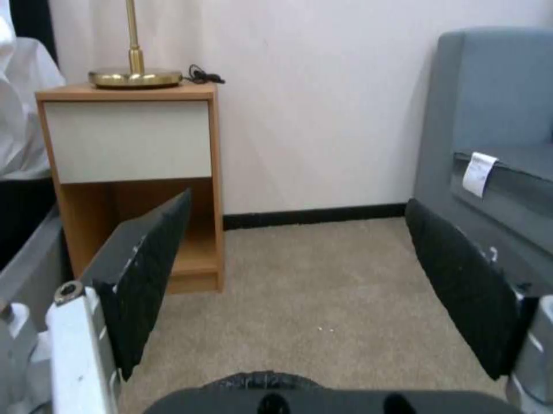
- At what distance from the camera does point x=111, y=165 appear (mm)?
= 682
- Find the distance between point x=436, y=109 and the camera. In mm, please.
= 1068
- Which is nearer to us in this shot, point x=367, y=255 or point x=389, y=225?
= point x=367, y=255
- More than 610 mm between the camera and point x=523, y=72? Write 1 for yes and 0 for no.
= 1
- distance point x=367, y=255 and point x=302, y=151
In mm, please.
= 384
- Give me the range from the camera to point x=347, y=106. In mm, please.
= 1086
